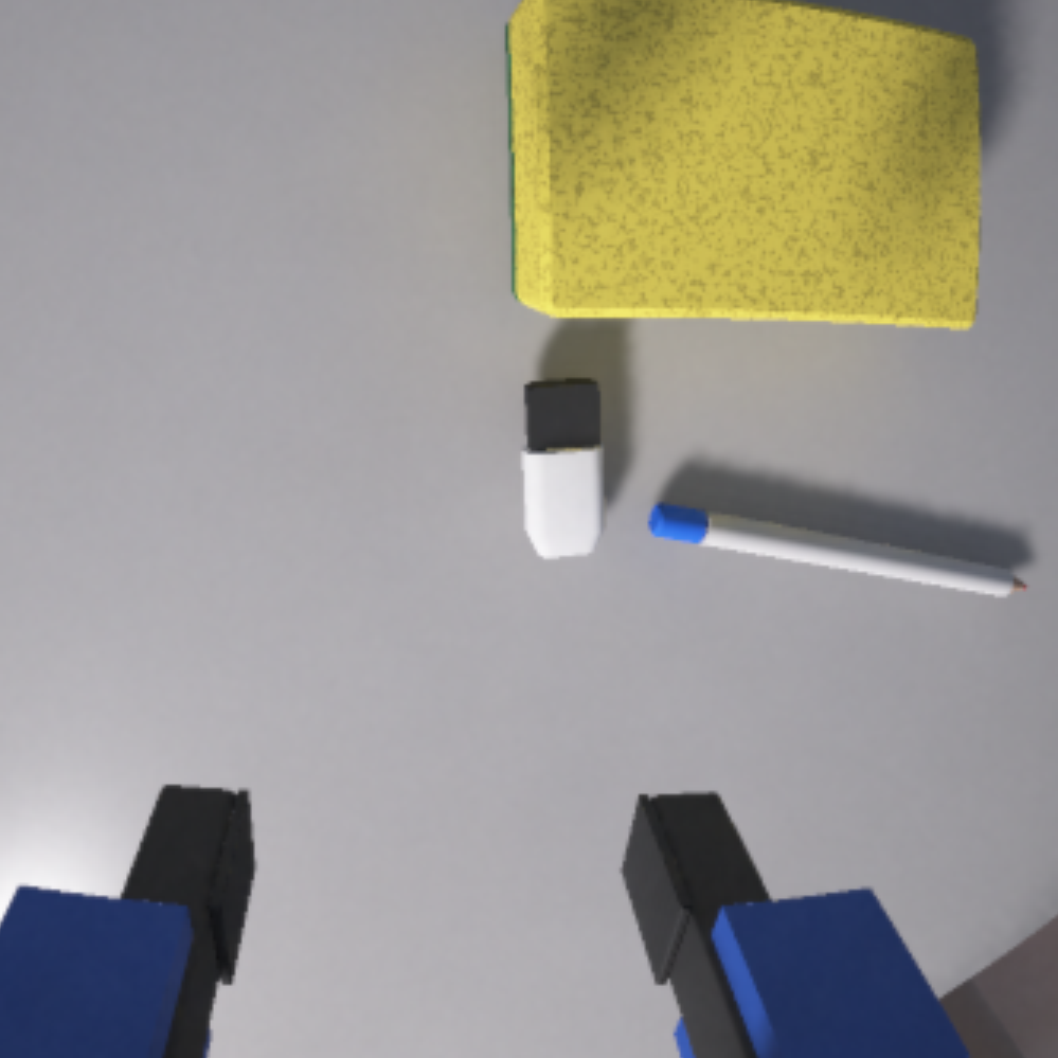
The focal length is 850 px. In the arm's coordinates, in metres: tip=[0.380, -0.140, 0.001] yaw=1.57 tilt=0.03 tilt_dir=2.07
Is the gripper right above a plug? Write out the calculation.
Plug: at (563, 465)
Spot straight below the gripper: (415, 588)
Error right in the picture ≈ 0.034 m
Error up in the picture ≈ 0.038 m
Picture right, in the arm's axes = (cos(yaw), sin(yaw)) = (cos(1.57), sin(1.57)) = (0.001, 1.000)
Picture up, in the arm's axes = (-sin(yaw), cos(yaw)) = (-1.000, 0.001)
Move = error right × picture right + error up × picture up = 0.034 × (0.001, 1.000) + 0.038 × (-1.000, 0.001) = (-0.038, 0.034) m
Target = tip + move = (0.380, -0.140) + (-0.038, 0.034) = (0.342, -0.106) m
Distance to move = √((-0.038)² + 0.034²) = 0.051 m
Lined up (within 0.02 m)? 0.051 ≥ 0.02, so no
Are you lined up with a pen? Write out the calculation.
Pen: at (827, 551)
Spot straight below the gripper: (415, 588)
Error right in the picture ≈ 0.114 m
Error up in the picture ≈ 0.016 m
Picture right, in the arm's axes = (cos(yaw), sin(yaw)) = (cos(1.57), sin(1.57)) = (0.001, 1.000)
Picture up, in the arm's axes = (-sin(yaw), cos(yaw)) = (-1.000, 0.001)
Move = error right × picture right + error up × picture up = 0.114 × (0.001, 1.000) + 0.016 × (-1.000, 0.001) = (-0.016, 0.114) m
Target = tip + move = (0.380, -0.140) + (-0.016, 0.114) = (0.364, -0.026) m
Distance to move = √((-0.016)² + 0.114²) = 0.115 m
Lined up (within 0.02 m)? 0.115 ≥ 0.02, so no
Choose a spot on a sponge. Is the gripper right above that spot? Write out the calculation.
Sponge: at (738, 157)
Spot straight below the gripper: (415, 588)
Error right in the picture ≈ 0.060 m
Error up in the picture ≈ 0.112 m
Picture right, in the arm's axes = (cos(yaw), sin(yaw)) = (cos(1.57), sin(1.57)) = (0.001, 1.000)
Picture up, in the arm's axes = (-sin(yaw), cos(yaw)) = (-1.000, 0.001)
Move = error right × picture right + error up × picture up = 0.060 × (0.001, 1.000) + 0.112 × (-1.000, 0.001) = (-0.112, 0.060) m
Target = tip + move = (0.380, -0.140) + (-0.112, 0.060) = (0.268, -0.080) m
Distance to move = √((-0.112)² + 0.060²) = 0.127 m
Lined up (within 0.02 m)? 0.127 ≥ 0.02, so no
